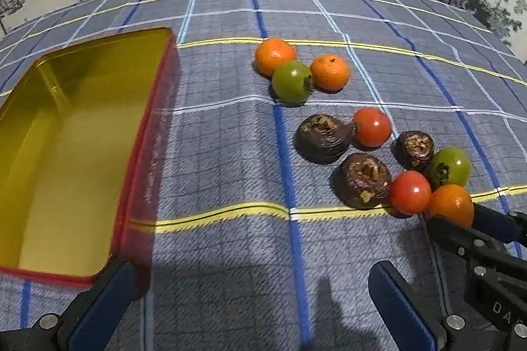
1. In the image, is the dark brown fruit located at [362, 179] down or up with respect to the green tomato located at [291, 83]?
down
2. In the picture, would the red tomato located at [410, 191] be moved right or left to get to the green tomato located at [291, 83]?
left
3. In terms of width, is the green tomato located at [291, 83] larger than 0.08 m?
No.
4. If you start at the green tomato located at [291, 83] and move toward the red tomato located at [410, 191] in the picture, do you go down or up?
down
